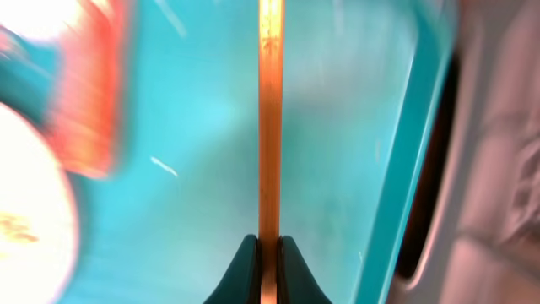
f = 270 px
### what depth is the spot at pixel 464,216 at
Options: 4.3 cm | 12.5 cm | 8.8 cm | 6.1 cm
12.5 cm

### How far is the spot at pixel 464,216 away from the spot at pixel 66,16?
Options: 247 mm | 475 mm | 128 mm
247 mm

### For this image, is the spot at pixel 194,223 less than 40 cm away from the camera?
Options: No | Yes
Yes

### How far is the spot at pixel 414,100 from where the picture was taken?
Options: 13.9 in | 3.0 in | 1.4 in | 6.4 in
6.4 in

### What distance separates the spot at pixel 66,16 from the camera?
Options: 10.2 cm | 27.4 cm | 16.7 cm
16.7 cm

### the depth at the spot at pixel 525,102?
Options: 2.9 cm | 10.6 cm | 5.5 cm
10.6 cm

